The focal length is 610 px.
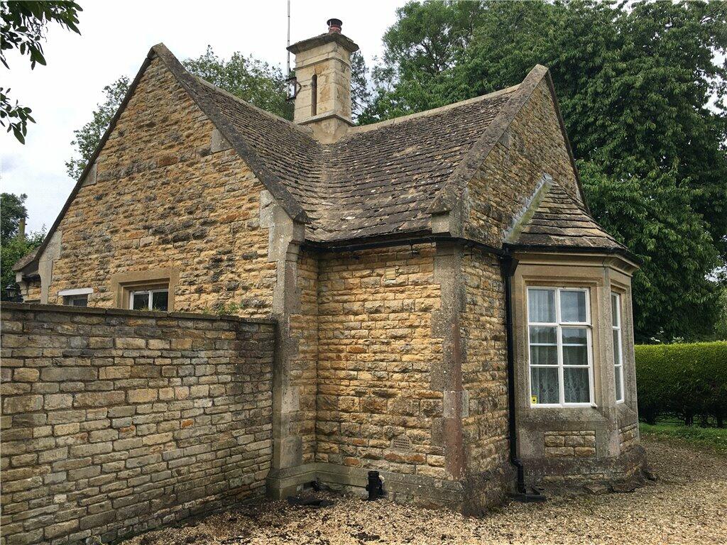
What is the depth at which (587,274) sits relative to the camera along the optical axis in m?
9.72

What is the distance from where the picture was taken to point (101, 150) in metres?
12.0

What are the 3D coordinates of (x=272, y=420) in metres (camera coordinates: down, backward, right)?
(2.11, -8.66, -1.29)

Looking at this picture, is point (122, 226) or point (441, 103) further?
point (441, 103)

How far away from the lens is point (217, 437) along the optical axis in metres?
7.82

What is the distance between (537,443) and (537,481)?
0.55m

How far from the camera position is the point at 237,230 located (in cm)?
947

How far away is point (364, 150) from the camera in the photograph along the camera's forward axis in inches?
505

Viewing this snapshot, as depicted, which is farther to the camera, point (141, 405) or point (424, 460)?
point (424, 460)

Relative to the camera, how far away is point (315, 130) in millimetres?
14875

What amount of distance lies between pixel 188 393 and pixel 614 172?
54.0 feet

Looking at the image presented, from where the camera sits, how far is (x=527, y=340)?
9.52 metres

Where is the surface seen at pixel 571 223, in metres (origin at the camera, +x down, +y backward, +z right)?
(-0.84, -10.38, 3.55)

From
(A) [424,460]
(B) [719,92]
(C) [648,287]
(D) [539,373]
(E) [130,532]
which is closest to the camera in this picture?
(E) [130,532]

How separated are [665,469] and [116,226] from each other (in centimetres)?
1122

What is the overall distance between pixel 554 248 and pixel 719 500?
174 inches

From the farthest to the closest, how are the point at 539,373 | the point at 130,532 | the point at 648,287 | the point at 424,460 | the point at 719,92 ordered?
the point at 719,92 → the point at 648,287 → the point at 539,373 → the point at 424,460 → the point at 130,532

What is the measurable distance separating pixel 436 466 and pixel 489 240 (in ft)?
11.0

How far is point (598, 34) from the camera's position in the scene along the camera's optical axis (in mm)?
20172

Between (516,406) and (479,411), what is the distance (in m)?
1.10

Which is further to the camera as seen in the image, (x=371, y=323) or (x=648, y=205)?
(x=648, y=205)

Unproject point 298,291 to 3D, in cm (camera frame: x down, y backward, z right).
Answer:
(28, -896, -96)

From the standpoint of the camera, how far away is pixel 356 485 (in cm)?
861
